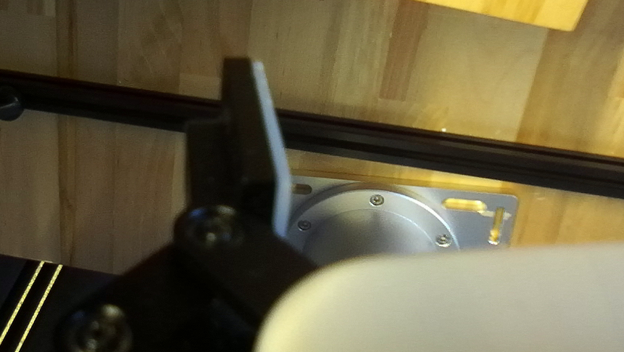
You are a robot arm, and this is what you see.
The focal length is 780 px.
Operator: please estimate depth for the spot at 101,215
(Unit: centimetres) Answer in JSON.
Robot: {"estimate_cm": 59.5}
Operator: Tell me whether the spot at 221,265 is closer to the camera than the spot at 9,142. Answer in JSON.
Robot: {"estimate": true}
Operator: If I'm looking through this camera, how far away is the spot at 403,285 in centimetres? Answer in JSON.
Robot: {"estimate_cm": 7.8}
Operator: What's the camera depth reading for the spot at 579,310 in centimetres? Answer in JSON.
Robot: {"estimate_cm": 7.9}
